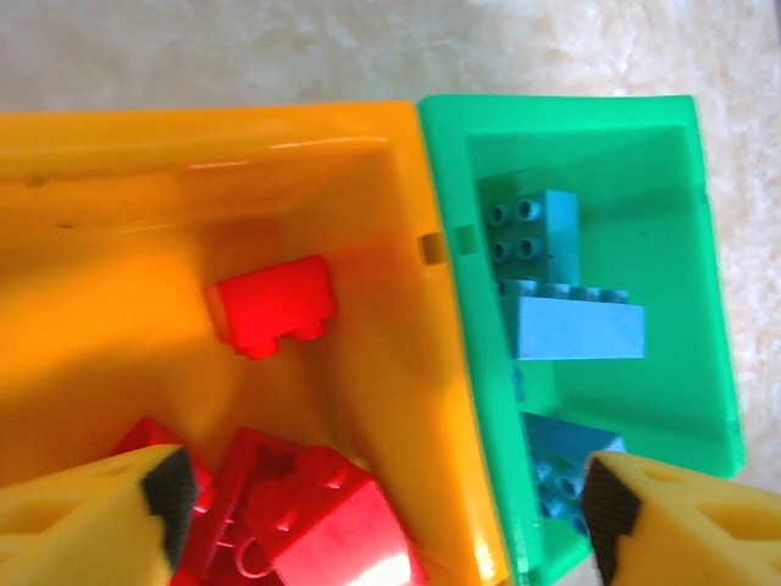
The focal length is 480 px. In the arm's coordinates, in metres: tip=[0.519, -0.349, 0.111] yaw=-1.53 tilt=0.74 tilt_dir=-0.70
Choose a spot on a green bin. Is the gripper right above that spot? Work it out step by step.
Green bin: pixel (690, 244)
Spot straight below the gripper: (257, 410)
Gap right in the picture ≈ 0.148 m
Gap up in the picture ≈ 0.061 m
Picture right, in the arm's axes = (cos(yaw), sin(yaw)) = (cos(-1.53), sin(-1.53)) = (0.041, -0.999)
Picture up, in the arm's axes = (-sin(yaw), cos(yaw)) = (0.999, 0.041)
Move = gap right × picture right + gap up × picture up = 0.148 × (0.041, -0.999) + 0.061 × (0.999, 0.041) = (0.067, -0.145) m
New position = tip + move = (0.519, -0.349) + (0.067, -0.145) = (0.586, -0.494) m
Distance to move = √(0.067² + (-0.145)²) = 0.160 m
Lined up (within 0.02 m)? 0.160 ≥ 0.02, so no
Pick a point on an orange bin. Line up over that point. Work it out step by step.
Orange bin: pixel (122, 183)
Spot straight below the gripper: (257, 410)
Gap right in the picture ≈ -0.047 m
Gap up in the picture ≈ 0.056 m
Picture right, in the arm's axes = (cos(yaw), sin(yaw)) = (cos(-1.53), sin(-1.53)) = (0.041, -0.999)
Picture up, in the arm's axes = (-sin(yaw), cos(yaw)) = (0.999, 0.041)
Move = gap right × picture right + gap up × picture up = -0.047 × (0.041, -0.999) + 0.056 × (0.999, 0.041) = (0.054, 0.049) m
New position = tip + move = (0.519, -0.349) + (0.054, 0.049) = (0.573, -0.300) m
Distance to move = √(0.054² + 0.049²) = 0.073 m
Already lined up (within 0.02 m)? 0.073 ≥ 0.02, so no
